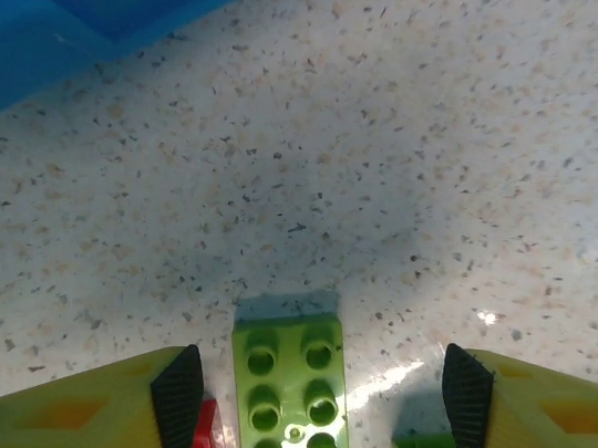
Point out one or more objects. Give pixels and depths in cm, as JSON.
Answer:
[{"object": "lime green brick", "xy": [290, 389], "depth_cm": 12.4}, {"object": "red brick", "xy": [209, 445], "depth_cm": 12.0}]

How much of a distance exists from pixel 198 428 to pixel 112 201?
69 millimetres

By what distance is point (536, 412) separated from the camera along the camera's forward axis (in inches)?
2.46

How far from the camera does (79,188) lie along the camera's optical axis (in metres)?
0.126

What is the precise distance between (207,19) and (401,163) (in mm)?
72

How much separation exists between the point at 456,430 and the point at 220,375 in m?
0.072

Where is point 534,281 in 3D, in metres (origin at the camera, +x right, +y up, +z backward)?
(0.077, -0.019, -0.138)

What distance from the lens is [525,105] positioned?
134 millimetres

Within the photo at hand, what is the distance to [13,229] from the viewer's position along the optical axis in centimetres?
12.5

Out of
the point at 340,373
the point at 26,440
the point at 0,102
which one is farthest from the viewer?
the point at 340,373

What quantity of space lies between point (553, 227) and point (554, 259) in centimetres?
1.1

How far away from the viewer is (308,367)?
0.122 m

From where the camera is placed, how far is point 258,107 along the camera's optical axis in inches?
5.04

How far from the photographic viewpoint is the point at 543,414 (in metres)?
0.062

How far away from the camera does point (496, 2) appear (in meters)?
0.131

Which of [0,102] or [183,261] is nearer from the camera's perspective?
[0,102]

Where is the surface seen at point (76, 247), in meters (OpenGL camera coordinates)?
(-0.064, -0.007, -0.127)
